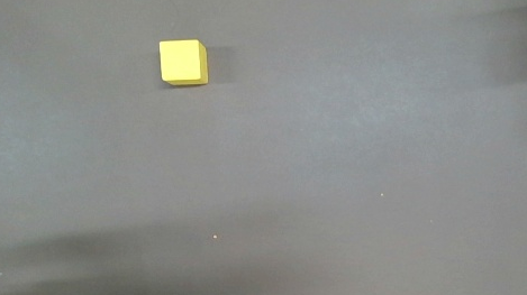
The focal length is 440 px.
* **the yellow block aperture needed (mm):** 55
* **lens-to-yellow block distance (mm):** 546
